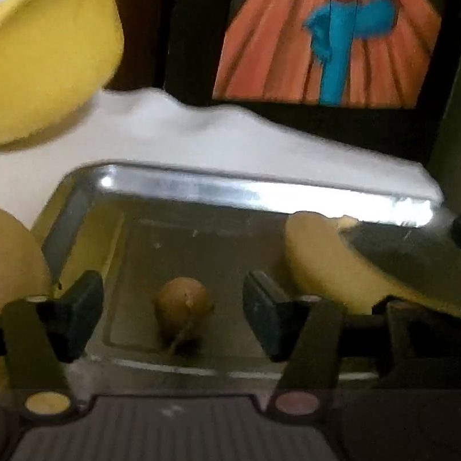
Question: I'd like to know the width of the small round brown fruit near x=183, y=305. (Unit: centimetres)
Answer: 2.7 cm

Question: Next: the small round brown fruit near x=183, y=305 or the yellow bowl, which is closer to the camera?
Answer: The small round brown fruit

Question: Depth reading at the metal tray in centimetres?
Answer: 27.0 cm

